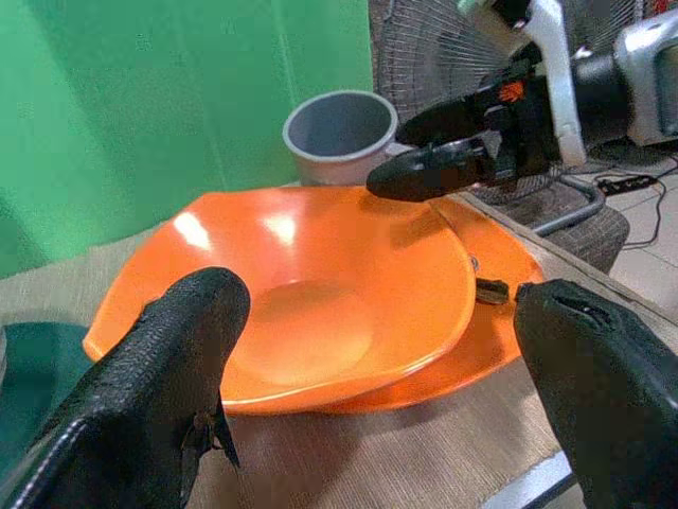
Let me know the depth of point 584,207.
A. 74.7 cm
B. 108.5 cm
A
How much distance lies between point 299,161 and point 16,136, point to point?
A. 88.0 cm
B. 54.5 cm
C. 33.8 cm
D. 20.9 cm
D
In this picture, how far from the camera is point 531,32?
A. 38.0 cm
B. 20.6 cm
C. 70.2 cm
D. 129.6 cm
B
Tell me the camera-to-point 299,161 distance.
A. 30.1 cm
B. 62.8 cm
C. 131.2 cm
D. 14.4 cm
A
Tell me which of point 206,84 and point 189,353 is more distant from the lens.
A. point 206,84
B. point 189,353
A
